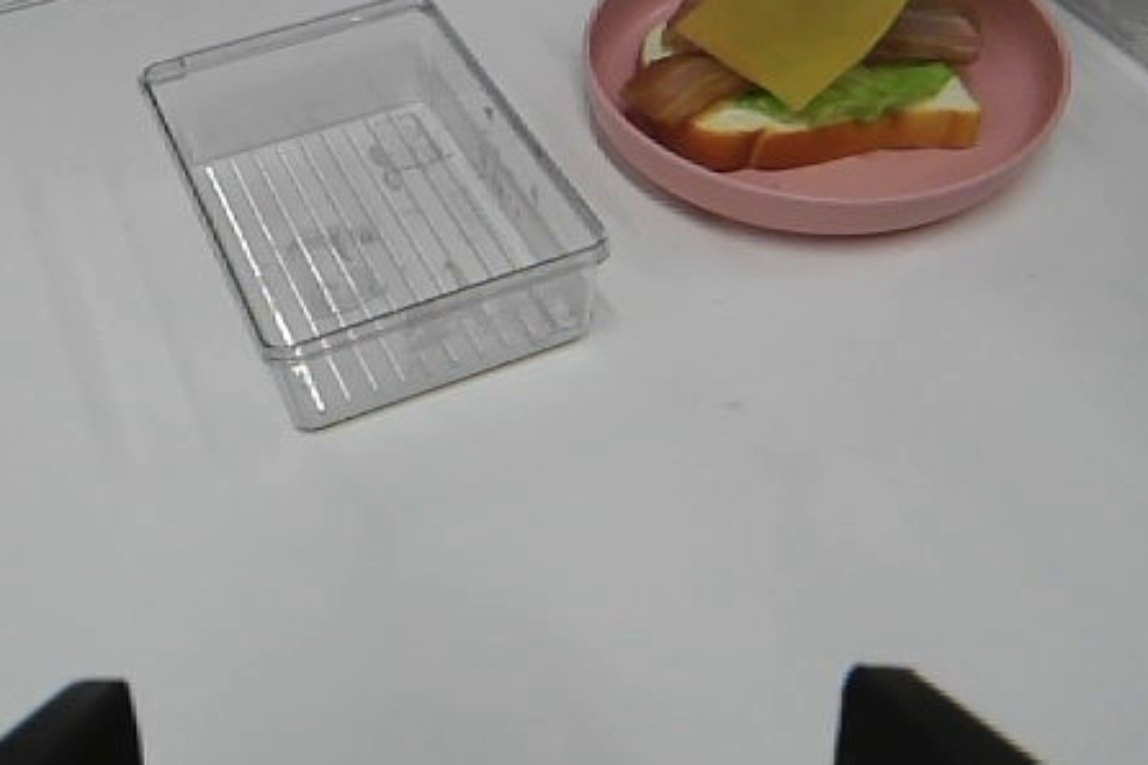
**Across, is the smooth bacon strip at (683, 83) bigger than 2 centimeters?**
yep

